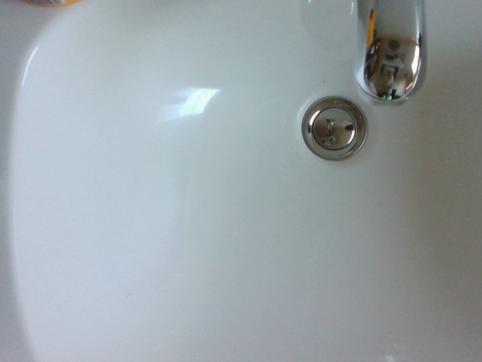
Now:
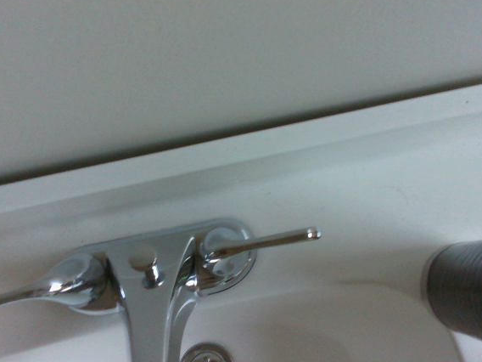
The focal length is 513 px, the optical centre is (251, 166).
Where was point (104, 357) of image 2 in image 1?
[272, 12]
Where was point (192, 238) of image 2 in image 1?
out of view
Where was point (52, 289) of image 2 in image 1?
out of view
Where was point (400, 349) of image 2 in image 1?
out of view
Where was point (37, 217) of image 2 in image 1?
out of view
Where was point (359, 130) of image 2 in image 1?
out of view
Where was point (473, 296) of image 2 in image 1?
out of view
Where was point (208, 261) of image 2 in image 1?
out of view
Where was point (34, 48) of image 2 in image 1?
out of view
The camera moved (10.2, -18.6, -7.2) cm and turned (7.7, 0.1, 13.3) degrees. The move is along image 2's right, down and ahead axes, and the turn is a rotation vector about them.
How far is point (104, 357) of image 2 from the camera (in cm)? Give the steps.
In image 1: (272, 12)
Lens distortion: small
Corrected for the turn = (272, 12) rotated by (-7.7, -0.1, -13.3) degrees = (243, 84)
Disparity in y = 84 − 357 = -273 px
Pixels from centre = 84 − 166 = -82 px
Depth = (focal length × move down − pixels from centre × move ahead) ÷ disparity = (513 × (-18.6) − (-82) × (-7.2)) ÷ (-273) = (-9541.8 − 590.4) ÷ (-273) = -10132.2 ÷ (-273) = 37.1 cm
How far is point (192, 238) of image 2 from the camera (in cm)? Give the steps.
In image 1: out of view, so can't triangulate
Depth by eye ≈ 36.6 cm
